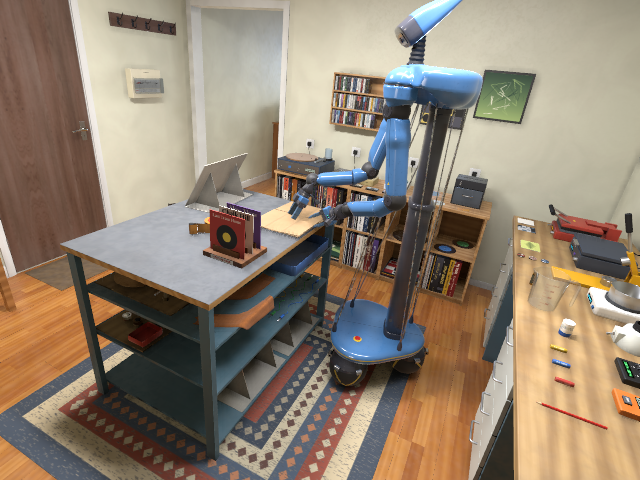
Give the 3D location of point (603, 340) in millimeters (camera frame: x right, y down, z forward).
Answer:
(1009, 358, 1310)

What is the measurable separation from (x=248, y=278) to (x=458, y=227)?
2.261 metres

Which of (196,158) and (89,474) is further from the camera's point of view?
(196,158)

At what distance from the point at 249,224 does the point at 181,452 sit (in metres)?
1.095

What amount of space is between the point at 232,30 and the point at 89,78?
191.7 cm

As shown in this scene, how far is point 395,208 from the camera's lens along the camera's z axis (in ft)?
5.151

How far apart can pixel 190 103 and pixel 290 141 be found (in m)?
1.267

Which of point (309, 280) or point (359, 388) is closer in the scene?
point (359, 388)

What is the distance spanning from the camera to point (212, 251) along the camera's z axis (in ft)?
5.249

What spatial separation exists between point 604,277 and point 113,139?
367.1 cm

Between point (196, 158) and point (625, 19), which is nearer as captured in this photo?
point (625, 19)

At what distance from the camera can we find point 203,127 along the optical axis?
413.0cm

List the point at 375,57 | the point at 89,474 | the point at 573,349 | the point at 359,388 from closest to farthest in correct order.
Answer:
1. the point at 573,349
2. the point at 89,474
3. the point at 359,388
4. the point at 375,57

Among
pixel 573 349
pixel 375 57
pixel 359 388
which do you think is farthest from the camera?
pixel 375 57

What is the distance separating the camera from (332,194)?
3.157 meters

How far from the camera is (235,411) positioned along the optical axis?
180.3cm

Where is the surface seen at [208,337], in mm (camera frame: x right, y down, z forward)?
(-413, 361, 1363)

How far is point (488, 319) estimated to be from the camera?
2.501 metres

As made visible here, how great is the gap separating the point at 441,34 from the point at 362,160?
3.736ft

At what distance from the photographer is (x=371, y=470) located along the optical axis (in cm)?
168.4

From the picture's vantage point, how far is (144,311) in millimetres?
1573

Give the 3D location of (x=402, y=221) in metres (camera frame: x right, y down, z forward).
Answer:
(0.757, -0.170, 3.379)

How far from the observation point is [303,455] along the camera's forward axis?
5.642 feet
